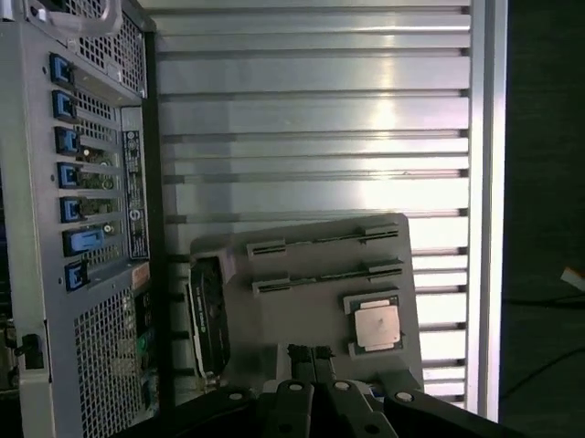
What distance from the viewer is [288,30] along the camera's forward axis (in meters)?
0.345

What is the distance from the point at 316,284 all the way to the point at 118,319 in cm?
17.7

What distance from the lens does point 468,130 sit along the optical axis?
1.182 feet

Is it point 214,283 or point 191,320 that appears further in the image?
point 214,283

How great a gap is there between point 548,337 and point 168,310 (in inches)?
56.17

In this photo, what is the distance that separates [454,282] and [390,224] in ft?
0.331

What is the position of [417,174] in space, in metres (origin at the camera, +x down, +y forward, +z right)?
(-0.049, 0.361, 0.126)

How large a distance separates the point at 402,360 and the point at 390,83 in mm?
280

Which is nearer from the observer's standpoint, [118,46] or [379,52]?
[118,46]

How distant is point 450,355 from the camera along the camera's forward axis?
37.5cm

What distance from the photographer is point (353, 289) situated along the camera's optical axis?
355 mm

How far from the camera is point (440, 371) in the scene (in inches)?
14.81

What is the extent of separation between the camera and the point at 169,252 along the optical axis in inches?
14.11

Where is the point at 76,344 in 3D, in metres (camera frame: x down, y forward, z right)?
(0.076, 0.223, -0.135)

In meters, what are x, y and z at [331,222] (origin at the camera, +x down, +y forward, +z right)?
(-0.001, 0.356, 0.039)

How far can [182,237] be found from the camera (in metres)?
0.359

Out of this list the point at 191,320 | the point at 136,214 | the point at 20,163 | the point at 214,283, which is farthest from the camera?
the point at 136,214

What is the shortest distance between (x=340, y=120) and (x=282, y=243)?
13.3cm

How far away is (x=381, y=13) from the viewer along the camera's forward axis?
0.346 meters

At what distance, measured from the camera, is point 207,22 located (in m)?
0.342

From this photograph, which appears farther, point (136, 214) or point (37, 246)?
point (136, 214)

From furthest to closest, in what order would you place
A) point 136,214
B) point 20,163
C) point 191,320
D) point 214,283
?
point 136,214 > point 214,283 > point 191,320 > point 20,163

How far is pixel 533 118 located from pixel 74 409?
143.9 centimetres
